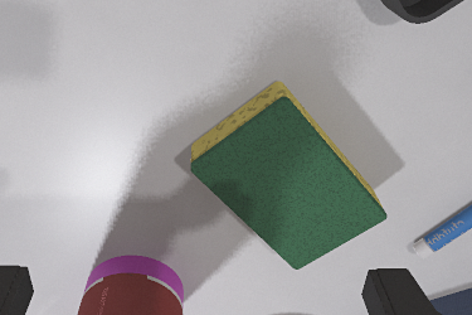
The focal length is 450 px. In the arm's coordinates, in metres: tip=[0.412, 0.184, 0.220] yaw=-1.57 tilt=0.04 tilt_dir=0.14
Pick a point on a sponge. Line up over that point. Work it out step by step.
Sponge: at (286, 178)
Going straight down, the gripper lands at: (201, 93)
Error right in the picture: about 0.045 m
Error up in the picture: about -0.036 m
Picture right, in the arm's axes = (cos(yaw), sin(yaw)) = (cos(-1.57), sin(-1.57)) = (0.001, -1.000)
Picture up, in the arm's axes = (-sin(yaw), cos(yaw)) = (1.000, 0.001)
Move = error right * picture right + error up * picture up = 0.045 * (0.001, -1.000) + (-0.036) * (1.000, 0.001) = (-0.036, -0.045) m
Target = tip + move = (0.412, 0.184) + (-0.036, -0.045) = (0.376, 0.139) m
Length of the move = sqrt((-0.036)^2 + (-0.045)^2) = 0.058 m
Lined up before moving (within 0.02 m)? 0.058 >= 0.02, so no
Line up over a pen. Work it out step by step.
Pen: at (471, 216)
Going straight down, the gripper lands at: (201, 93)
Error right in the picture: about 0.161 m
Error up in the picture: about -0.073 m
Picture right, in the arm's axes = (cos(yaw), sin(yaw)) = (cos(-1.57), sin(-1.57)) = (0.001, -1.000)
Picture up, in the arm's axes = (-sin(yaw), cos(yaw)) = (1.000, 0.001)
Move = error right * picture right + error up * picture up = 0.161 * (0.001, -1.000) + (-0.073) * (1.000, 0.001) = (-0.073, -0.161) m
Target = tip + move = (0.412, 0.184) + (-0.073, -0.161) = (0.339, 0.023) m
Length of the move = sqrt((-0.073)^2 + (-0.161)^2) = 0.177 m
Lined up before moving (within 0.02 m)? 0.177 >= 0.02, so no
